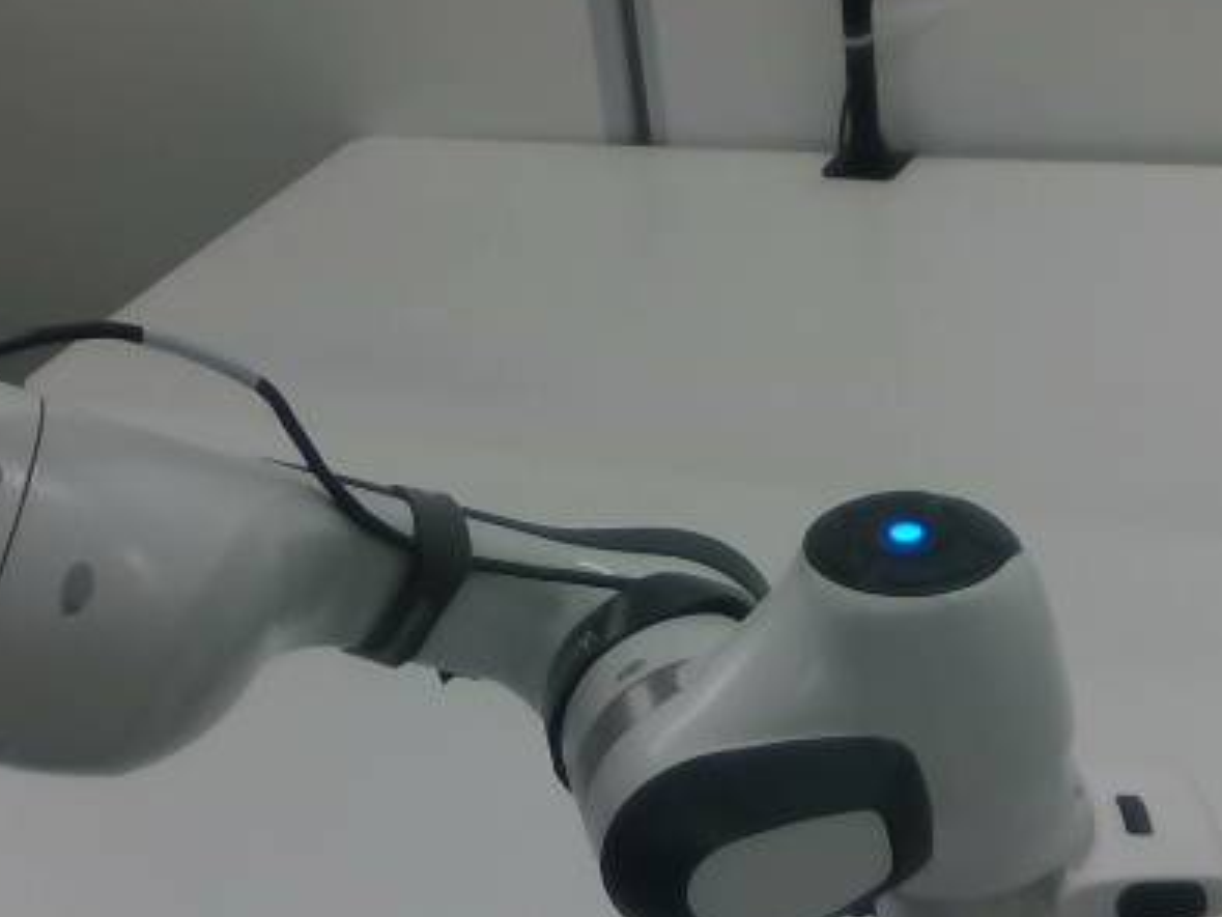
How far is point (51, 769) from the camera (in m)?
0.56
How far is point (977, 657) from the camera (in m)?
0.61
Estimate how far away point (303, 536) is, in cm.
61.1
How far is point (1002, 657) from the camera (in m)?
0.61
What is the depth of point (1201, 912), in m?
0.68
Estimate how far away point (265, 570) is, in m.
0.57
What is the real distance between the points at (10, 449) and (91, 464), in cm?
2.2
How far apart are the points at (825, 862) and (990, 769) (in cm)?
6.4
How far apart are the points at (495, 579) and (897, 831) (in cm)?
17.2
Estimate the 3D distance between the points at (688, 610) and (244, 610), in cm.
18.2
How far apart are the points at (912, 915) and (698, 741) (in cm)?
12.3
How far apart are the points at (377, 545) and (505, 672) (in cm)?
8.4
